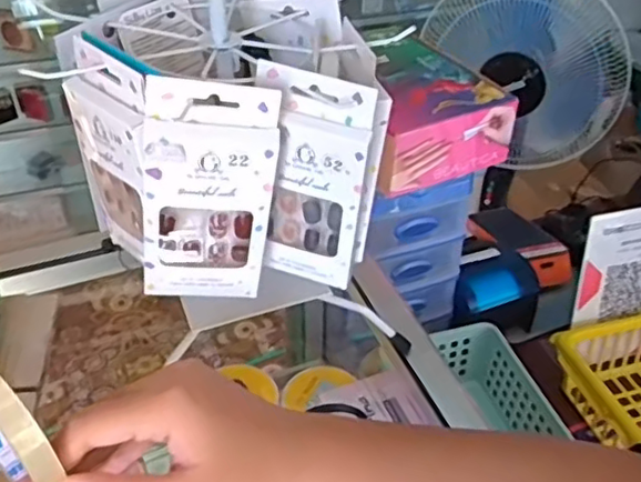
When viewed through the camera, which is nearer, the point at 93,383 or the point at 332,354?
the point at 332,354

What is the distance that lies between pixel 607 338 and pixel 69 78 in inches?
25.82

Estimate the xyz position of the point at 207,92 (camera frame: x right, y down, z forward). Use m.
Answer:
(-0.057, -0.075, 0.344)

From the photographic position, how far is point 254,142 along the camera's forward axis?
353 mm

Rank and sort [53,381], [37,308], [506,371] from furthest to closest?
[53,381]
[506,371]
[37,308]

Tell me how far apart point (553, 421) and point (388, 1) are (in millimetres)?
1528

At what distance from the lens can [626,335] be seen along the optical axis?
2.621 feet

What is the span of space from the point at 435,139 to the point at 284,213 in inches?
9.08

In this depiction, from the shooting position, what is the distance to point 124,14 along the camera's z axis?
0.422 metres

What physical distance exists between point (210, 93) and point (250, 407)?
0.159m

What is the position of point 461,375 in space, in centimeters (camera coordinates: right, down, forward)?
(16.4, 15.6, 79.0)

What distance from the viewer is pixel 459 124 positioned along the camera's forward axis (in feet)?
2.008

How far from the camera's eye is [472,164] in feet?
2.118

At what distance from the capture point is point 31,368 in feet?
1.589

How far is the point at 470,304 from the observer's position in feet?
2.578

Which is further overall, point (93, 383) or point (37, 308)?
point (93, 383)

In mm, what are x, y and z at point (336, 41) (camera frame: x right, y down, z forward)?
(11, -130, 447)

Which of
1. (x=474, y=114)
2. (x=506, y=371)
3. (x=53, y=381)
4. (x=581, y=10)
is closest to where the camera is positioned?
(x=474, y=114)

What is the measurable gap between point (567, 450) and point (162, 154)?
27.6 centimetres

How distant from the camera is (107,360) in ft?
6.017

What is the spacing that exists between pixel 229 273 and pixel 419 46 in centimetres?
41.7

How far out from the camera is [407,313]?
20.96 inches

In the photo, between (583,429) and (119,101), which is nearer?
(119,101)
